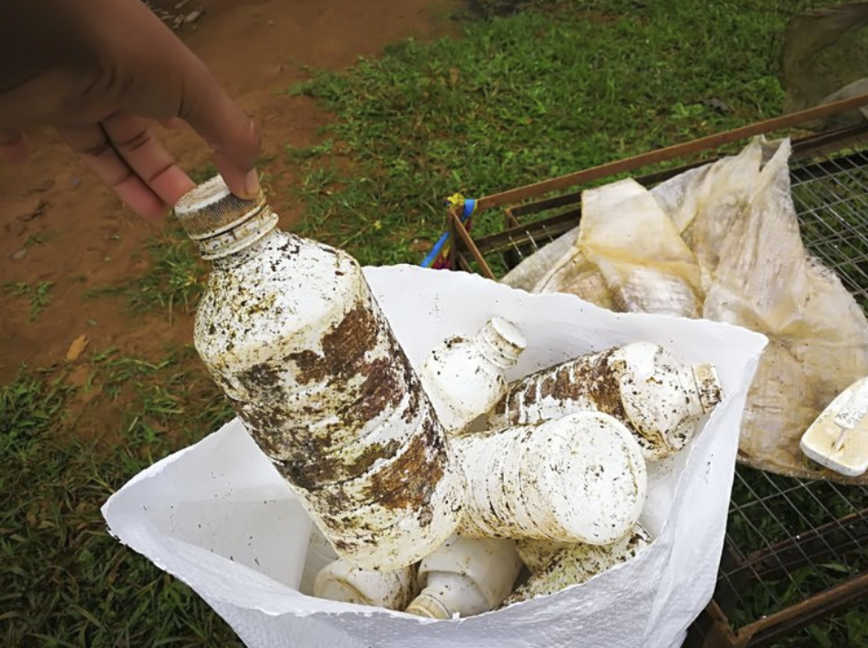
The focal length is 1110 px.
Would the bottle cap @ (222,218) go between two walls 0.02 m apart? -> No.
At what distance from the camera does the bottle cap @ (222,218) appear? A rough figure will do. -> About 18 in from the camera.
